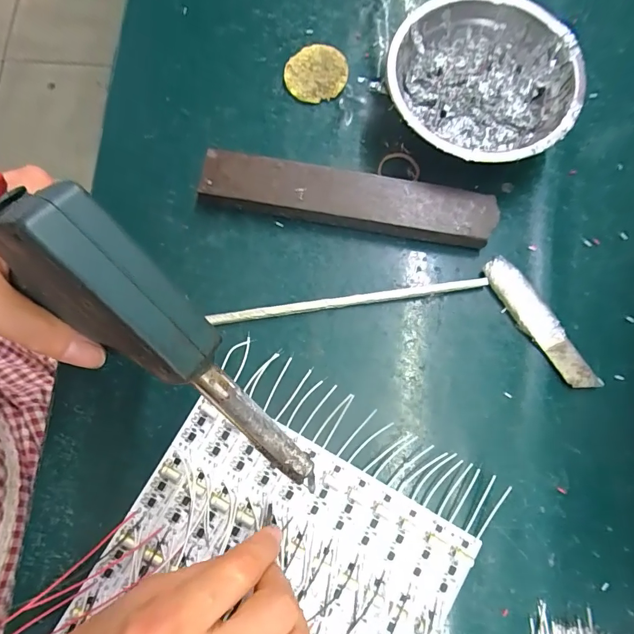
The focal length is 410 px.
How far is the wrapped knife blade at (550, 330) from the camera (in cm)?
27.1
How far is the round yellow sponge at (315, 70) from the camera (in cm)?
30.5
